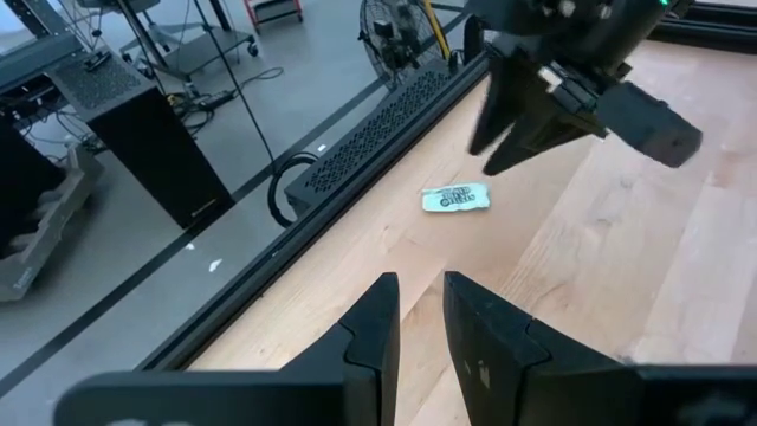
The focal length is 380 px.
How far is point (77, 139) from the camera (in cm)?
212.7
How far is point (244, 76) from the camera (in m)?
2.50
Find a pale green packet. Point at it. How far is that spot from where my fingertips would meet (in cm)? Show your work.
Where the fingertips would meet: pixel (417, 284), depth: about 11.0 cm
Pale green packet: pixel (461, 197), depth: about 35.8 cm
Ahead = object depth - fingertip depth = 35.8 - 11.0 = 24.8 cm
Right of the fingertips: about 6.5 cm
Down from the fingertips: about -3.8 cm
Distance = sqrt(ahead^2 + right^2 + down^2) = sqrt(24.8^2 + 6.5^2 + (-3.8)^2) = 25.9 cm
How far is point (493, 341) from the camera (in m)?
0.07
